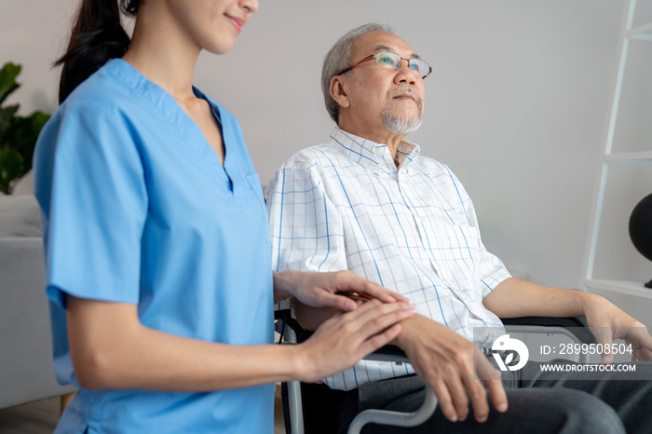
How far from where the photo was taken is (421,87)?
163cm

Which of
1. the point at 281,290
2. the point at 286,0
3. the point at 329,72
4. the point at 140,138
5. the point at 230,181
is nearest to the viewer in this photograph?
the point at 140,138

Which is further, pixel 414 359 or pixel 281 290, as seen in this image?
pixel 281 290

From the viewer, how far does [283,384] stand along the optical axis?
3.62 feet

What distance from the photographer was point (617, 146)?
221 centimetres

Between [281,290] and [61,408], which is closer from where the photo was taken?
[281,290]

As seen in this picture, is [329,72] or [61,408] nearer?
[329,72]

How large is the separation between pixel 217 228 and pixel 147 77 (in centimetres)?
25

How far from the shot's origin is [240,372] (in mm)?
728

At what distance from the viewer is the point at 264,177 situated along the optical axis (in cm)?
300

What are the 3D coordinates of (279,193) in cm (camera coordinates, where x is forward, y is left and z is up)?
(132, 11, 5)

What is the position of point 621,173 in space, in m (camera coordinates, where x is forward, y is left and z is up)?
(2.19, -1.13, 0.17)

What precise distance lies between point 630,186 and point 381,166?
1.23 metres

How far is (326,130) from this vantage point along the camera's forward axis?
2.89 metres

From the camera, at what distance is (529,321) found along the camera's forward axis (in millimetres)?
1298

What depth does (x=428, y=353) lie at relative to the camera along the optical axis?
802mm

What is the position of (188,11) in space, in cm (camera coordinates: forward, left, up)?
(82, 20, 29)

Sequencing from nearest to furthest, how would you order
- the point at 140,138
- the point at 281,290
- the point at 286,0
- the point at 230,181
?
the point at 140,138 < the point at 230,181 < the point at 281,290 < the point at 286,0

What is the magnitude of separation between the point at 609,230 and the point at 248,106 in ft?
6.09

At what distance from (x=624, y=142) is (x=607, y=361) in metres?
1.32

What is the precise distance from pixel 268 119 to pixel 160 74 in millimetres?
2181

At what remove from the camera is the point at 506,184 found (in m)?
2.46

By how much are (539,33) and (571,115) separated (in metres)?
0.37
